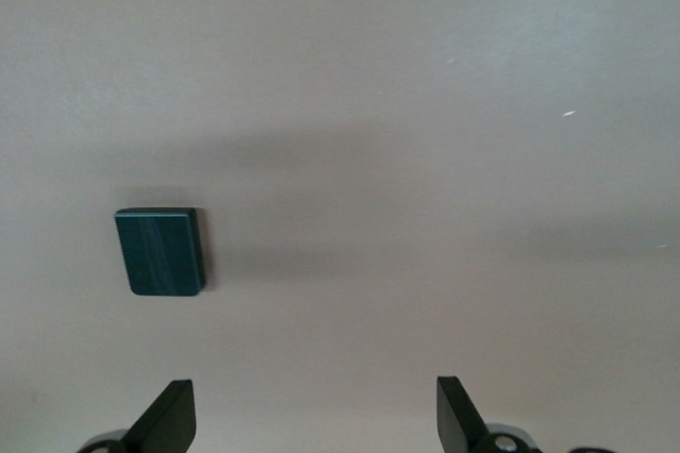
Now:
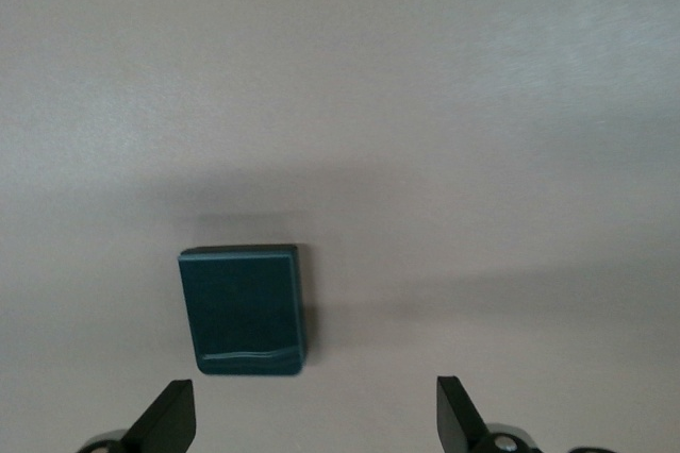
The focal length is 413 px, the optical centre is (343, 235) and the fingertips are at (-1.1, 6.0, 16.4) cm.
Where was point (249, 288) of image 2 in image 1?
[162, 237]
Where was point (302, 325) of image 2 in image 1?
[199, 263]
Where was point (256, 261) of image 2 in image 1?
[166, 218]
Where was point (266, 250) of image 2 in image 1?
[172, 211]
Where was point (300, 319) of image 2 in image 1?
[197, 259]
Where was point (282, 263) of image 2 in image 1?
[182, 220]
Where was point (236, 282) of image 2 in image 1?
[156, 233]
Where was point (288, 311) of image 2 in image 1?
[188, 253]
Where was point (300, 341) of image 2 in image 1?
[197, 274]
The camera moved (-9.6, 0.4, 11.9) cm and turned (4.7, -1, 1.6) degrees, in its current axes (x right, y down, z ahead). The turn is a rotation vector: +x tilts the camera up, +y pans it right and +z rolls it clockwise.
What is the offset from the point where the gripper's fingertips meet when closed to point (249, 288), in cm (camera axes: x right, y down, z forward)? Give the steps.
In image 1: (162, 237)
Lens distortion: small
Corrected for the turn = (162, 237) rotated by (-4.7, 1, -1.6) degrees = (170, 276)
Disparity in x = 170 - 249 = -79 px
Pixels from centre = 170 - 343 = -173 px
Depth = (focal length * move right - pixels from centre * move ahead) / disparity = (413 * (-9.6) - (-173) * 11.9) / (-79) = (-3964.8 - (-2058.7)) / (-79) = -1906.1 / (-79) = 24.1 cm
Right of the camera = (x - centre x) * depth / focal length = (249 - 343) * 24.1 / 413 = -5.5 cm
Down from the camera = (y - centre y) * depth / focal length = (288 - 235) * 24.1 / 413 = 3.1 cm
From the fingertips = (right, down, depth) - fingertips = (-5.5, 3.1, 24.1) - (-1.1, 6.0, 16.4) = (-4.4, -2.9, 7.7) cm
Would closing now pinch that exact spot? no
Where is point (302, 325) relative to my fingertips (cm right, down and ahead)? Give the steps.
In image 1: (199, 263)
Lens distortion: small
Corrected for the turn = (199, 263) rotated by (-4.7, 1, -1.6) degrees = (207, 301)
Disparity in x = 207 - 302 = -95 px
Pixels from centre = 207 - 343 = -136 px
Depth = (focal length * move right - pixels from centre * move ahead) / disparity = (413 * (-9.6) - (-136) * 11.9) / (-95) = (-3964.8 - (-1618.4)) / (-95) = -2346.4 / (-95) = 24.7 cm
Right of the camera = (x - centre x) * depth / focal length = (302 - 343) * 24.7 / 413 = -2.5 cm
Down from the camera = (y - centre y) * depth / focal length = (325 - 235) * 24.7 / 413 = 5.4 cm
From the fingertips = (right, down, depth) - fingertips = (-2.5, 5.4, 24.7) - (-1.1, 6.0, 16.4) = (-1.4, -0.6, 8.3) cm
Would closing now pinch that exact spot? no
